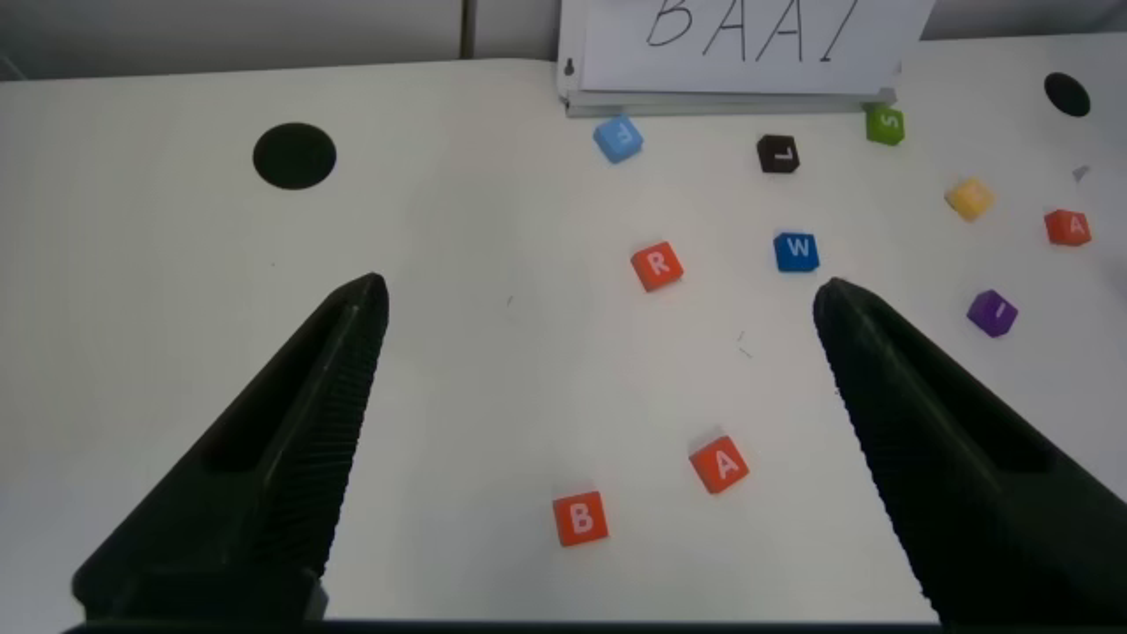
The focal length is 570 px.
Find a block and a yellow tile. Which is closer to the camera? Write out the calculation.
Block: pixel (581, 520), depth ≈ 36.6 cm
Yellow tile: pixel (969, 199), depth ≈ 52.5 cm
Compare the depths: 36.6 < 52.5
Closer to the camera: block
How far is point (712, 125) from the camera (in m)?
0.51
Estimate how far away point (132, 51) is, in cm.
42.6
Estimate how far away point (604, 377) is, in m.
0.41
